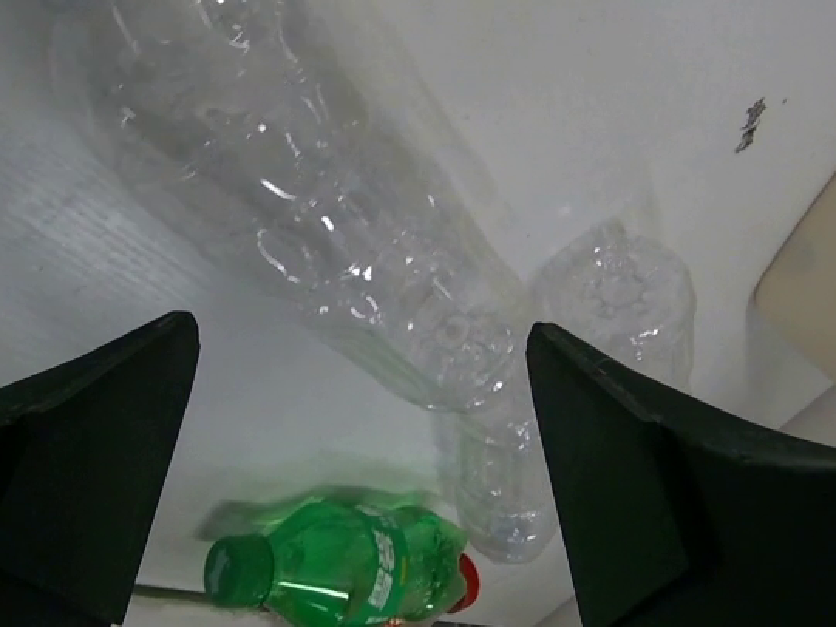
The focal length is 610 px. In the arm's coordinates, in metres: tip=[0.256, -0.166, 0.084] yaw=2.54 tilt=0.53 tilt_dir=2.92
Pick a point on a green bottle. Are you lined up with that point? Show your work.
Green bottle: at (340, 565)
Where the gripper would land: (260, 189)
Error right in the image ≈ 0.000 m
Error up in the image ≈ -0.195 m
Image right, in the arm's axes = (cos(yaw), sin(yaw)) = (cos(2.54), sin(2.54)) = (-0.824, 0.566)
Image up, in the arm's axes = (-sin(yaw), cos(yaw)) = (-0.566, -0.824)
Move = error right · image right + error up · image up = 0.000 · (-0.824, 0.566) + (-0.195) · (-0.566, -0.824) = (0.110, 0.161) m
Goal = tip + move = (0.256, -0.166) + (0.110, 0.161) = (0.366, -0.005) m
Distance to move = √(0.110² + 0.161²) = 0.195 m
Lined up (within 0.02 m)? 0.195 ≥ 0.02, so no
